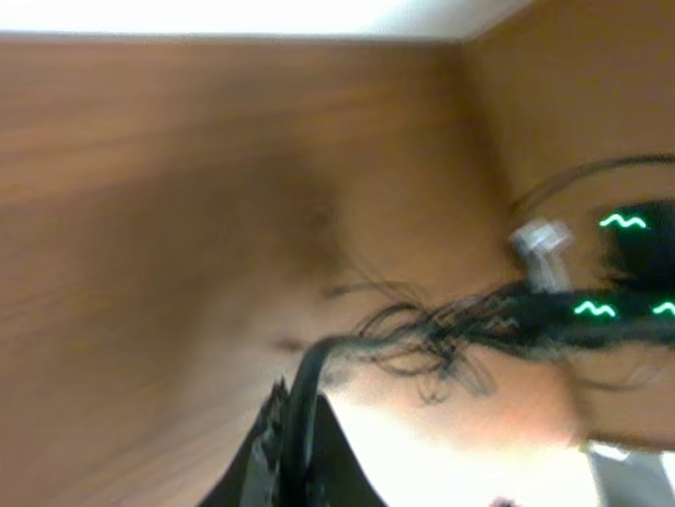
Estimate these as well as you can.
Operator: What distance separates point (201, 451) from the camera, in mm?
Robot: about 423mm
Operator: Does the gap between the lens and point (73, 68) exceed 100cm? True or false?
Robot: false
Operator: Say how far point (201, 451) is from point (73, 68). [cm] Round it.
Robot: about 39cm
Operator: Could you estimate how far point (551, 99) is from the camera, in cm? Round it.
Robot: about 84cm
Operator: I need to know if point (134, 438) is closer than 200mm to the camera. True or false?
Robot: false
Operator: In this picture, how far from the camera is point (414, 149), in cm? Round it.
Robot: about 78cm
